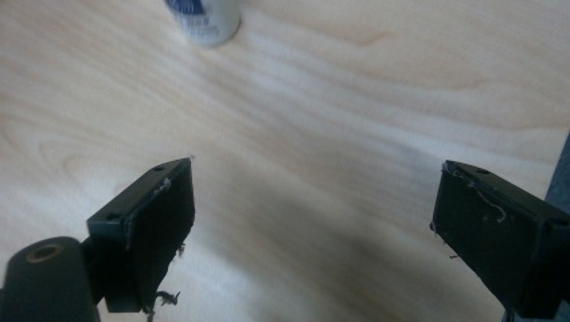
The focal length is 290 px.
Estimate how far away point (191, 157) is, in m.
0.135
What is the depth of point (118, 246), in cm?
6.1
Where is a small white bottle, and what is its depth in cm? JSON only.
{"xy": [206, 16], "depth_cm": 13.0}
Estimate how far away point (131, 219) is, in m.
0.062
